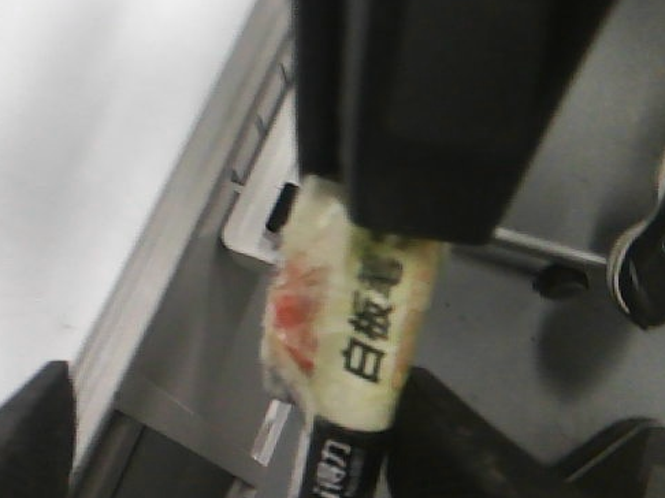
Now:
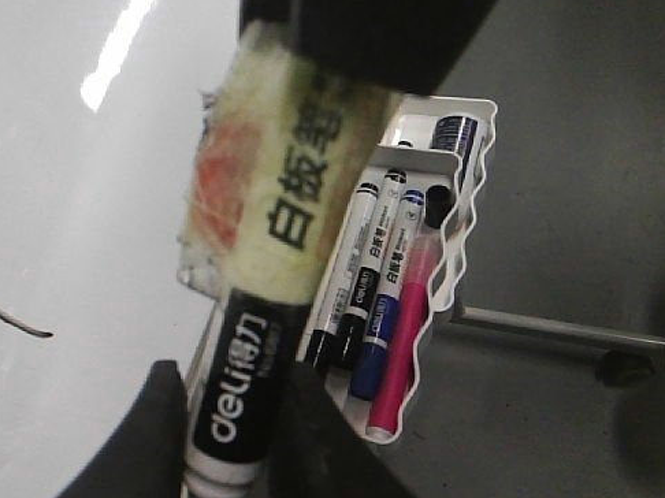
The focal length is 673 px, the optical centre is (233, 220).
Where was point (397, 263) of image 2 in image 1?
hidden
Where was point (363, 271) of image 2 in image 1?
hidden
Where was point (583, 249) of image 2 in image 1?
[543, 167]
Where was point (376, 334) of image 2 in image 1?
hidden
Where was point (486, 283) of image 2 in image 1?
hidden
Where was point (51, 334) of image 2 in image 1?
moved
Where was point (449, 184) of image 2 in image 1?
hidden
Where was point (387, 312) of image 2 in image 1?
hidden
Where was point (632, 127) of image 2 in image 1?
[610, 52]
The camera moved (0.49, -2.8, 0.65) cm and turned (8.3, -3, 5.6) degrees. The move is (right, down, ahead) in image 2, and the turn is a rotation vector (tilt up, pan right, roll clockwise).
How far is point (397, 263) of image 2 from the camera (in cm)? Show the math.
Match in image 1: hidden, so can't triangulate
Estimated depth ≈ 42.4 cm
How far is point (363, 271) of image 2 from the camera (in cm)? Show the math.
Match in image 1: hidden, so can't triangulate
Estimated depth ≈ 42.6 cm
